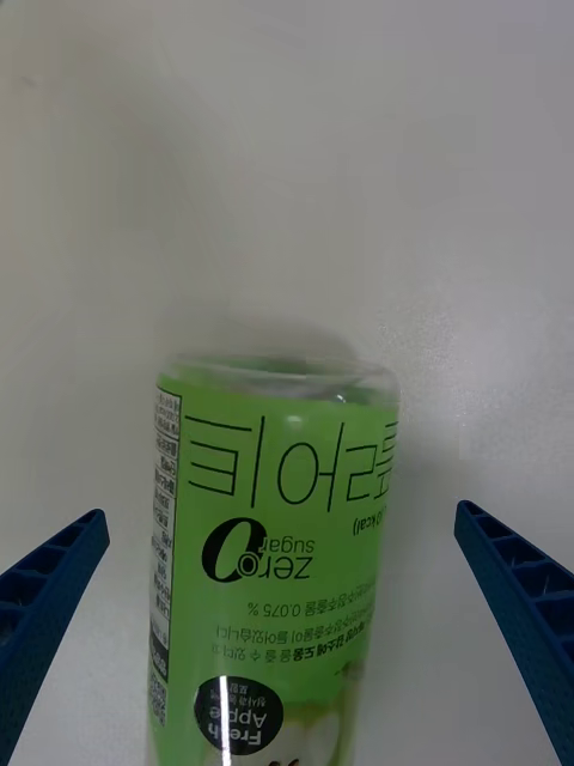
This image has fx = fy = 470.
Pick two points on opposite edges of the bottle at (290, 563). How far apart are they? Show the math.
True size ~ 5.7 cm
Edges: (152, 560), (377, 566)
Size in the image = sqrt((377 - 152)**2 + (566 - 560)**2) = 225 px
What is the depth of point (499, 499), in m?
0.15
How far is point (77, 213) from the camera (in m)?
0.16
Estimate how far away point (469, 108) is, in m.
0.14
